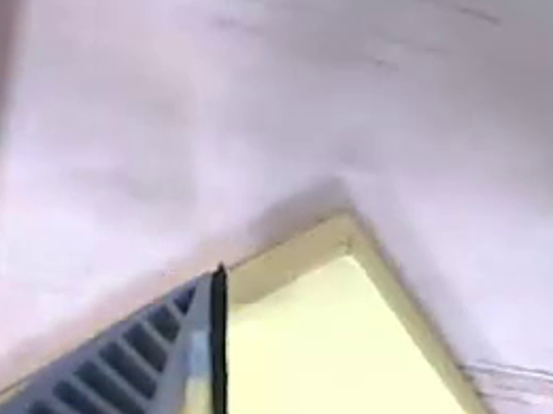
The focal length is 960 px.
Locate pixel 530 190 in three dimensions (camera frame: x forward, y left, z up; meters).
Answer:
(0.124, -0.033, 0.002)

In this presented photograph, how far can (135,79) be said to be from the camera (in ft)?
0.365

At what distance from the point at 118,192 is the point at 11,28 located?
24 mm

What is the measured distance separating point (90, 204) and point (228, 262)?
0.064 feet

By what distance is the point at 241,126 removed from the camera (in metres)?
0.116

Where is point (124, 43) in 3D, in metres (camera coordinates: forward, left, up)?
(0.109, 0.017, 0.019)

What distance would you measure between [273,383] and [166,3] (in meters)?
0.058

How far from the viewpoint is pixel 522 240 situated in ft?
0.422

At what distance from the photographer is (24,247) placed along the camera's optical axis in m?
0.123

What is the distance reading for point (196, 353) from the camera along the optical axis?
0.114 meters

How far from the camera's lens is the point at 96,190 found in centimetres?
11.9

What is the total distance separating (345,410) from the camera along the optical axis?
0.142 meters

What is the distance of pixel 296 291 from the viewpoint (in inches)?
5.09

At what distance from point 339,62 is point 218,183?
0.071 feet

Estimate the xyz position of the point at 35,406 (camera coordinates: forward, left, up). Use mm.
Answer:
(101, 25, -20)

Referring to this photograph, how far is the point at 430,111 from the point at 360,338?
3.5 centimetres

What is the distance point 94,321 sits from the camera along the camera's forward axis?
13.0 centimetres

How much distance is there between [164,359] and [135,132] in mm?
27
